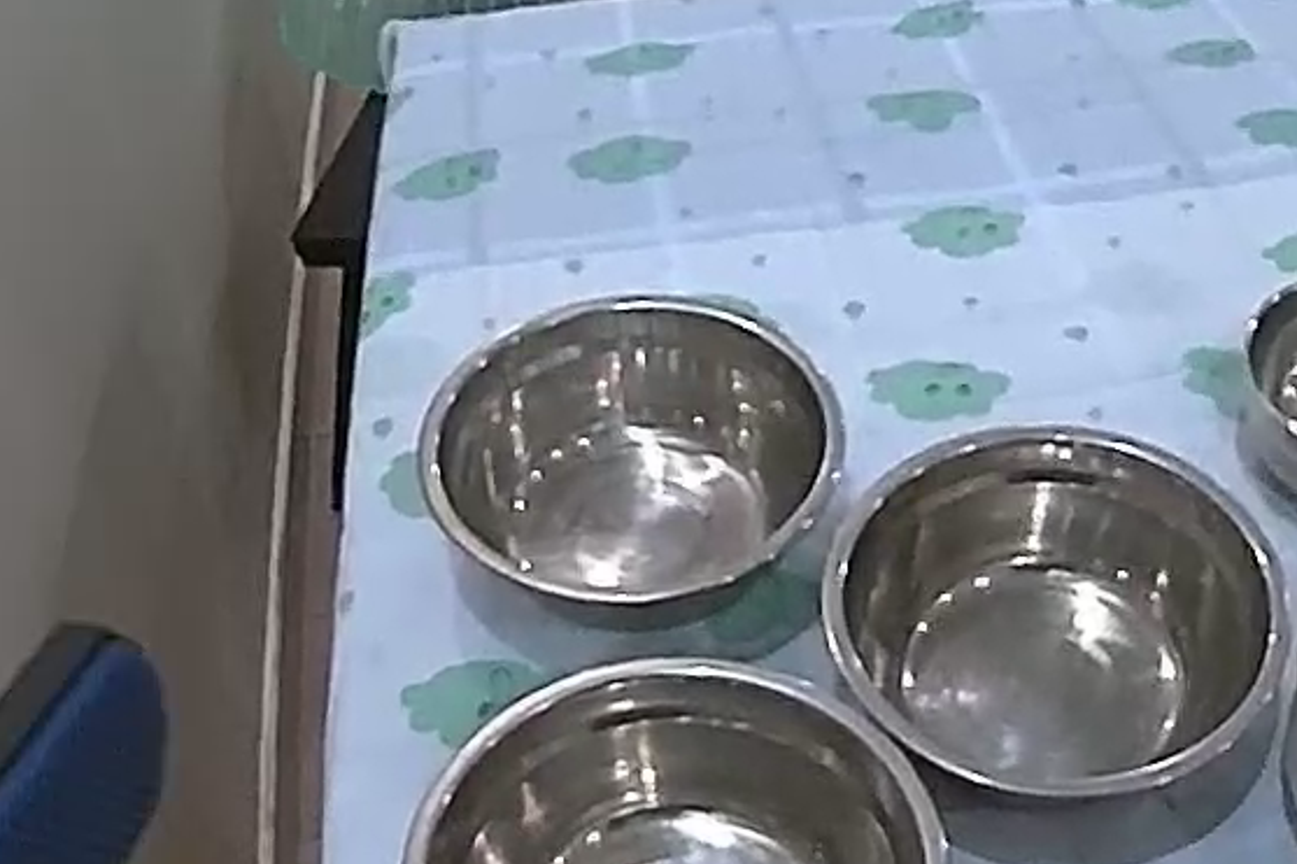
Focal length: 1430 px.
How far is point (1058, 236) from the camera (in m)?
0.775
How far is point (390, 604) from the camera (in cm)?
59.2
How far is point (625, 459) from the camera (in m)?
0.657
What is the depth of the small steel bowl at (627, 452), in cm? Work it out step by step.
True size ≈ 17.8 cm
Edge pixels: (417, 459), (837, 459)
Apparent size = 837 - 417 = 420 px
Depth = focal length · true size / apparent size = 1430 · 17.8 / 420 = 60.6 cm
